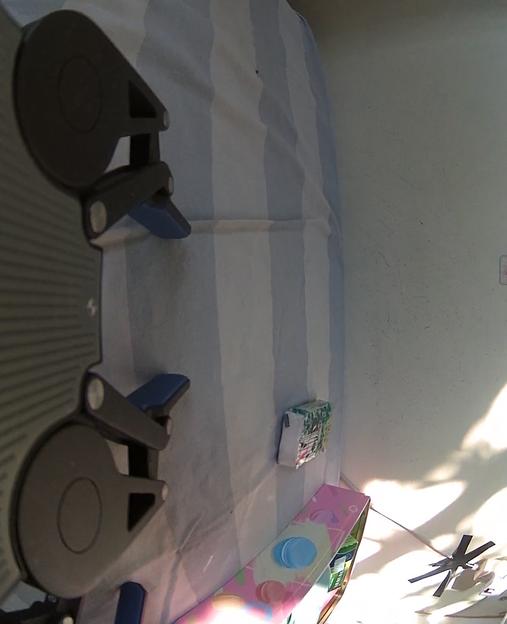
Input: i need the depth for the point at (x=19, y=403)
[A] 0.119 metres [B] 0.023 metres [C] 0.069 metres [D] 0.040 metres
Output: [D]
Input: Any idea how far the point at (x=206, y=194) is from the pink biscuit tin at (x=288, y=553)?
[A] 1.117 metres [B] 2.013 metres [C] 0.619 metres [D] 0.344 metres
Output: [D]
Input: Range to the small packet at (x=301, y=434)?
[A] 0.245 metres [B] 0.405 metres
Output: [A]
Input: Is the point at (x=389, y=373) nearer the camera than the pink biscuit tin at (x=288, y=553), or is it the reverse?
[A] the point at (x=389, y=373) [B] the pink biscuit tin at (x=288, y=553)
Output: [B]
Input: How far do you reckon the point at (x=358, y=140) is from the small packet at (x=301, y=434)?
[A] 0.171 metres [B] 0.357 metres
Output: [B]
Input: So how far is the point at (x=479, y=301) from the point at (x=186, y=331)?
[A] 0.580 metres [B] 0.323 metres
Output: [B]
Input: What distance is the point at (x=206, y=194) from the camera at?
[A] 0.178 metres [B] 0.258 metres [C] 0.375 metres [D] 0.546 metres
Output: [A]
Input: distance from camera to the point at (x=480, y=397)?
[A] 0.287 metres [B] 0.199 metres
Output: [A]
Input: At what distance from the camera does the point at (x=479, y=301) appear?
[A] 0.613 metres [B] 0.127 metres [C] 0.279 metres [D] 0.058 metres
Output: [C]
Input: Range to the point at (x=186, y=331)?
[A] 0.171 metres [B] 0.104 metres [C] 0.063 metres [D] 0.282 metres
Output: [A]
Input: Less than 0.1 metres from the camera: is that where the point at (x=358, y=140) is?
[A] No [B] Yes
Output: [A]
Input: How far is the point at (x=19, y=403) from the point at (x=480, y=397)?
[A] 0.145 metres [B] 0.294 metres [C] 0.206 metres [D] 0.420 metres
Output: [D]
